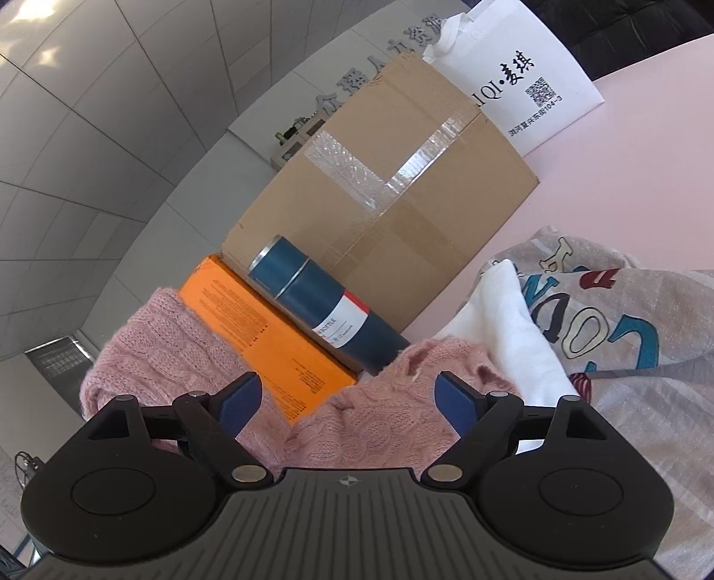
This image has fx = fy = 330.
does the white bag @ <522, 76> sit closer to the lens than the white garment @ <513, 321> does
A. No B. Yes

A.

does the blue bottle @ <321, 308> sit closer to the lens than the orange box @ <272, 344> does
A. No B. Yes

B.

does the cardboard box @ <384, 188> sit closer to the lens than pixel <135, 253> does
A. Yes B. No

A.

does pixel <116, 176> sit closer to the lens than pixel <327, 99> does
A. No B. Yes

B.

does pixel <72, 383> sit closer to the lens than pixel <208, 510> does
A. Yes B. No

B.

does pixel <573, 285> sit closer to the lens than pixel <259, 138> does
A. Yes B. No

A.

